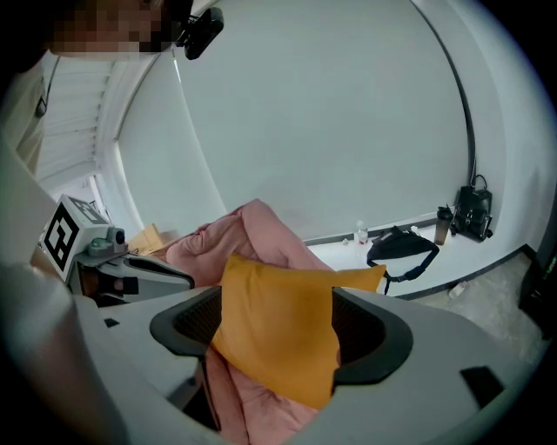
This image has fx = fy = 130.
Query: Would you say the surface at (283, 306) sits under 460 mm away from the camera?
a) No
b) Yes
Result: b
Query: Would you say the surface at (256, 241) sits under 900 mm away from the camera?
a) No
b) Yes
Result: b
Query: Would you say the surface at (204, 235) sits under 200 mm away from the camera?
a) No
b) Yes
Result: a
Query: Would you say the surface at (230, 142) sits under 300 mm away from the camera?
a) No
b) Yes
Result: a
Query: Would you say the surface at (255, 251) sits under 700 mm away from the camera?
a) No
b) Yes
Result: b
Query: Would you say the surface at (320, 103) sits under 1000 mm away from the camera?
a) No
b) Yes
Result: b
